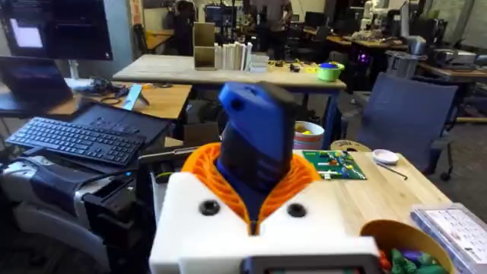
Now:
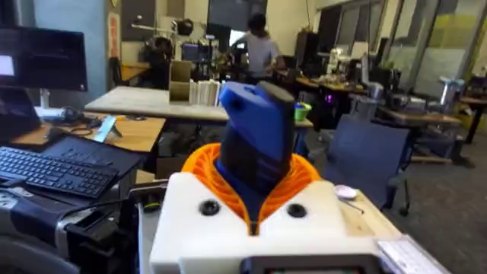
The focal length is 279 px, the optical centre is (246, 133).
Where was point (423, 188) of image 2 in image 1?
[468, 150]
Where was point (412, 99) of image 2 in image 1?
[459, 53]
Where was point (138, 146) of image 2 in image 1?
[166, 113]
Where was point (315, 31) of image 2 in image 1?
out of view
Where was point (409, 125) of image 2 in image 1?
[455, 82]
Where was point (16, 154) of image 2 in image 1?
[47, 123]
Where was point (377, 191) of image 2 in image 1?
[417, 155]
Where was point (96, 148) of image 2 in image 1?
[123, 117]
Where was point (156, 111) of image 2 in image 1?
[182, 78]
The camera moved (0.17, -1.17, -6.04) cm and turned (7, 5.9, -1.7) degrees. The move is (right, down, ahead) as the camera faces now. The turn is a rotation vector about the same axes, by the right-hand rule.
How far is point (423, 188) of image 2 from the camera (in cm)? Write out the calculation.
In image 1: (468, 150)
Lens distortion: small
Corrected for the turn = (468, 150) rotated by (-7, -5.9, 1.7) degrees = (426, 188)
Shift in x = 426 − 423 = 3 px, too small to triangulate
Depth by eye ≈ 324.9 cm
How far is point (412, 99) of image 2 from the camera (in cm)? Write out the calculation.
In image 1: (459, 53)
Lens distortion: small
Corrected for the turn = (459, 53) rotated by (-7, -5.9, 1.7) degrees = (414, 98)
Shift in x = 414 − 412 = 2 px, too small to triangulate
Depth by eye ≈ 434.7 cm
